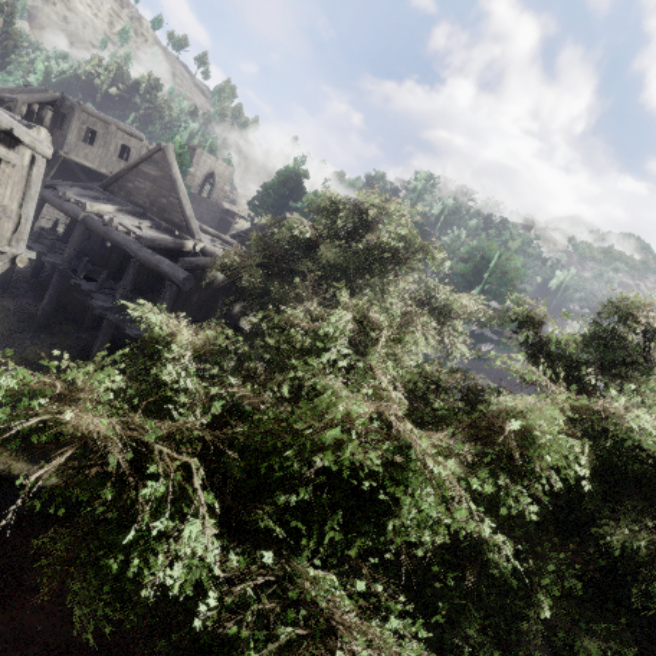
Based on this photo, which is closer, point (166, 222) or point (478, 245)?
point (166, 222)

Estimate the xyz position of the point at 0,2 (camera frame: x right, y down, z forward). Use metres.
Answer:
(-39.56, -39.37, 52.10)

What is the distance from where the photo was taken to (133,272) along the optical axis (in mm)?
15846

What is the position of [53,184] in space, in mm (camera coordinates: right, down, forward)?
(-12840, -6700, 20305)

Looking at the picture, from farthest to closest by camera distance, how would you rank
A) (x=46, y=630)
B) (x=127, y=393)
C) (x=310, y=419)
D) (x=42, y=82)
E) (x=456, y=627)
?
(x=42, y=82) > (x=46, y=630) > (x=127, y=393) > (x=456, y=627) > (x=310, y=419)

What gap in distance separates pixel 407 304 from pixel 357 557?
8.78 metres

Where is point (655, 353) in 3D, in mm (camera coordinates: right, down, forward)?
(5203, 414, 8072)

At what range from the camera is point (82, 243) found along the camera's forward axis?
21431 mm

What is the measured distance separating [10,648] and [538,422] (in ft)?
31.9

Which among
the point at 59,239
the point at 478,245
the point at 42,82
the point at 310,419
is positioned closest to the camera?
the point at 310,419

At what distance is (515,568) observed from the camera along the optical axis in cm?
509

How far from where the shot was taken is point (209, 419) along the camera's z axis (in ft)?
17.2

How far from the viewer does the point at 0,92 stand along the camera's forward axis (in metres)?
25.9

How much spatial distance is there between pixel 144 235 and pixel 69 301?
7.76 meters

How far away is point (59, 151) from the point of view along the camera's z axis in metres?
25.5

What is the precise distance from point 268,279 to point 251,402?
7967 millimetres

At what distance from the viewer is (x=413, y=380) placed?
6857 millimetres

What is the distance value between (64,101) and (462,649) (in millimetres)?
32583

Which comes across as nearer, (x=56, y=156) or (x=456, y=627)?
(x=456, y=627)

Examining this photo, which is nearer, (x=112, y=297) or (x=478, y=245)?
(x=112, y=297)

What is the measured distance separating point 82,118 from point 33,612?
87.3 feet

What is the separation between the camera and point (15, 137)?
9.76m

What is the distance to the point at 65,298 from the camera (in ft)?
70.2
